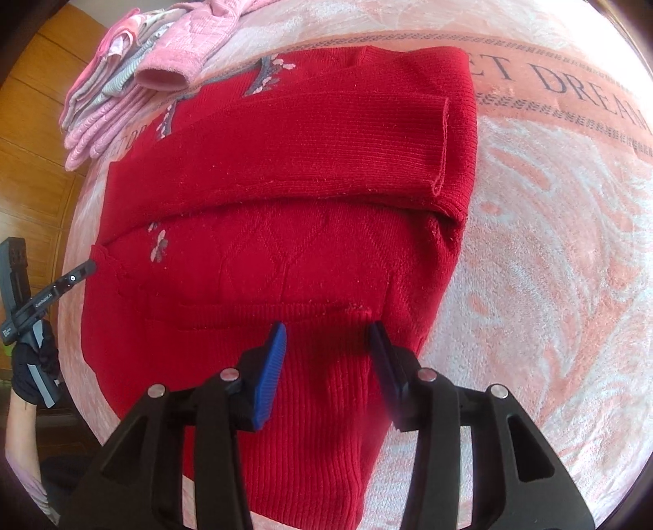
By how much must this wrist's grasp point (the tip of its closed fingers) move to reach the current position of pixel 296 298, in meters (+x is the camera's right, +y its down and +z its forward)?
(-0.019, -0.019, 0.010)

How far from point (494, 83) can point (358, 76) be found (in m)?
0.110

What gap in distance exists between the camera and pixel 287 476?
0.099 meters

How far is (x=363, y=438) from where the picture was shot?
0.367 ft

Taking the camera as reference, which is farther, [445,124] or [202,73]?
[202,73]

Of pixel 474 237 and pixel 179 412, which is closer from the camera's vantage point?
pixel 179 412

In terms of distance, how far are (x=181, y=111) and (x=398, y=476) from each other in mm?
420

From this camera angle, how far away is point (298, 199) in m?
0.149

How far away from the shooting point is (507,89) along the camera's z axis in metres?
0.118

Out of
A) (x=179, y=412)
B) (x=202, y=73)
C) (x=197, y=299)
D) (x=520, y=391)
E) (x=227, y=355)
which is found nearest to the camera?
(x=179, y=412)

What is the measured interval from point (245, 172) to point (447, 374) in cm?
17.1

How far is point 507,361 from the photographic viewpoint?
0.100 metres

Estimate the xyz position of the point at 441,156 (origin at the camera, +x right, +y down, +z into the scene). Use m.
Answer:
(0.063, -0.061, 0.118)

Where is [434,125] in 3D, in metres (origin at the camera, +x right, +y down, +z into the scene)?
(0.059, -0.079, 0.114)

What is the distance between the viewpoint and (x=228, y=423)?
0.184ft

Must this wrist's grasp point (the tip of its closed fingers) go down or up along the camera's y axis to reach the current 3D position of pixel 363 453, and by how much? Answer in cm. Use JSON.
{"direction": "down", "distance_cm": 6.6}

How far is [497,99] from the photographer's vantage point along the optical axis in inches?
4.72

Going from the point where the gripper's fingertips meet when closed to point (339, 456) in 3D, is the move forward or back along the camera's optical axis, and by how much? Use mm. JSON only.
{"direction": "back", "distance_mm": 24}

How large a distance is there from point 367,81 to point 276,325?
0.169 meters

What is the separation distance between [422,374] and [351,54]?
24.3cm

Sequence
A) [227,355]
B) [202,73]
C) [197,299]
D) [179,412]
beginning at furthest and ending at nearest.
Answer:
[202,73], [197,299], [227,355], [179,412]

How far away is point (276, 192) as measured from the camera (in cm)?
13.9

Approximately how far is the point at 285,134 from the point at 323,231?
76mm

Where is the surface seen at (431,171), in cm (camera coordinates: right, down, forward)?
(5.5, -5.1, 11.9)

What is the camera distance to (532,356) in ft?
0.309

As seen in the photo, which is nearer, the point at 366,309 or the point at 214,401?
the point at 214,401

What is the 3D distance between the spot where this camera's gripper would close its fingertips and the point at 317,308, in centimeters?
1.7
